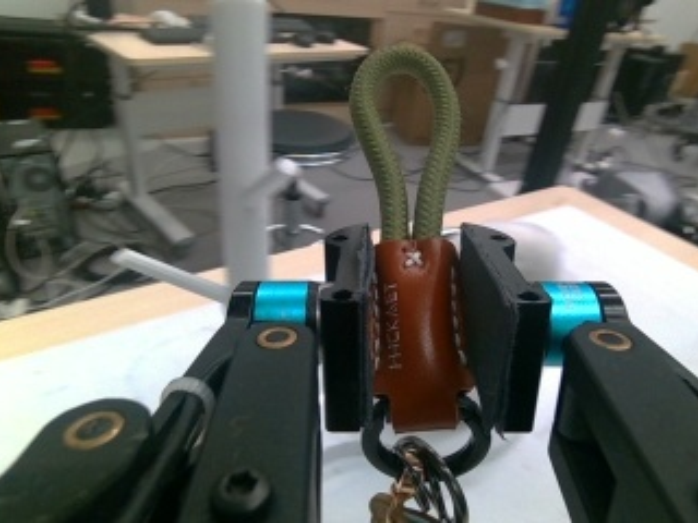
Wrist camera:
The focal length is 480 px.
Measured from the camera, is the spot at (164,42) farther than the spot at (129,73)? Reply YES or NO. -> NO
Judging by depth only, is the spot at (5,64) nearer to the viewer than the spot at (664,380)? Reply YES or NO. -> NO
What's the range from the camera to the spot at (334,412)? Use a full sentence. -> Seen from the camera, the spot at (334,412) lies at a depth of 0.3 ft.
